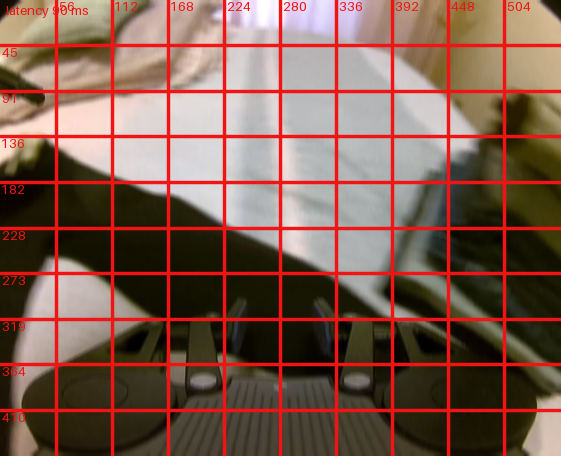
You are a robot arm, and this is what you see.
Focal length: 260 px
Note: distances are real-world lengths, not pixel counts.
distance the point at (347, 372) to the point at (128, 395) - 5.5 cm.
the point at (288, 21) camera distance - 108.6 cm.
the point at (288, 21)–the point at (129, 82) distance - 119.9 cm.
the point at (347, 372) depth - 6.1 cm.
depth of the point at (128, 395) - 4.7 cm.
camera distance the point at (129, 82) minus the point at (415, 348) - 36.3 cm.
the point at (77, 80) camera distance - 38.7 cm.
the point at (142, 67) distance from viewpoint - 41.5 cm.
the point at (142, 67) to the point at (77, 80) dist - 17.8 cm.
